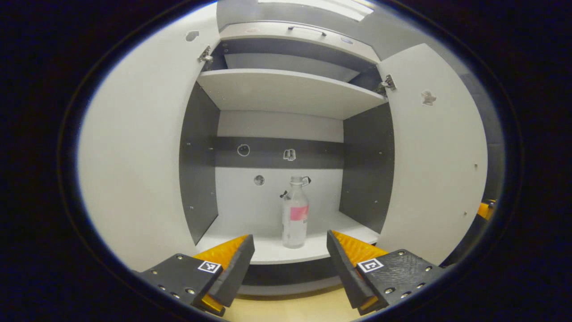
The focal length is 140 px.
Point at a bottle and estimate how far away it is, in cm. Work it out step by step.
Location: (295, 199)
Edge pixels: (282, 212), (308, 211)
Size in the image = sqrt((308 - 282)**2 + (212 - 211)**2) = 26 px
True size ~ 6.0 cm
Depth = focal length * true size / size in the image = 140 * 6.0 / 26 = 32.3 cm
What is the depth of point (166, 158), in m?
0.164
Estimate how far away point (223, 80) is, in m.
0.267
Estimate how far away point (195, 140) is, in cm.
29.1
